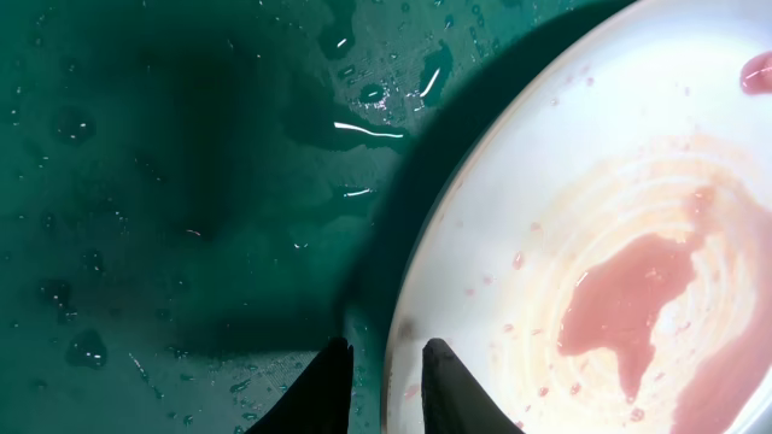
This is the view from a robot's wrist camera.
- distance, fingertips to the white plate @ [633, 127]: 9.4 cm.
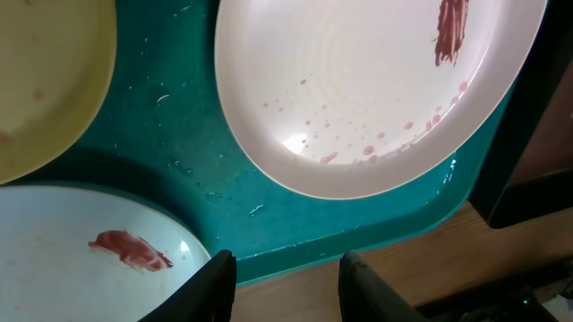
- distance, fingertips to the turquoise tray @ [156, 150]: 10.9 cm.
